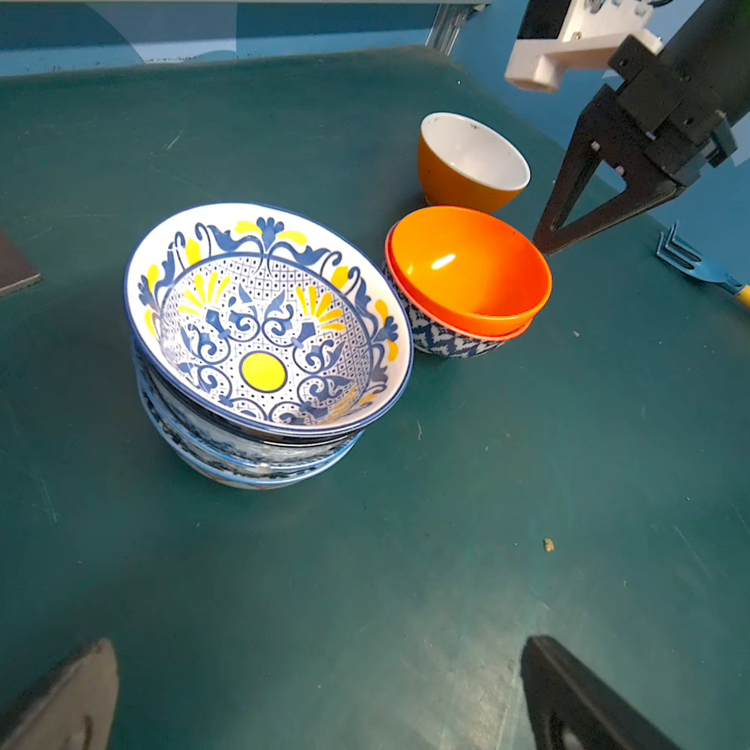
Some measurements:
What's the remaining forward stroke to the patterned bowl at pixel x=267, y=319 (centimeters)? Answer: Approximately 15.1 cm.
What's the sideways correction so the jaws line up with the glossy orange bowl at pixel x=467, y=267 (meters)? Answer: Around 0.111 m to the right.
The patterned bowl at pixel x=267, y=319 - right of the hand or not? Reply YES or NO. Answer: NO
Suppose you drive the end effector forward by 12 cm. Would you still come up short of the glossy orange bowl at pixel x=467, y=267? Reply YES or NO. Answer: YES
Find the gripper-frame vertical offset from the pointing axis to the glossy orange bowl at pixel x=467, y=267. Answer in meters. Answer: It's 0.029 m up.
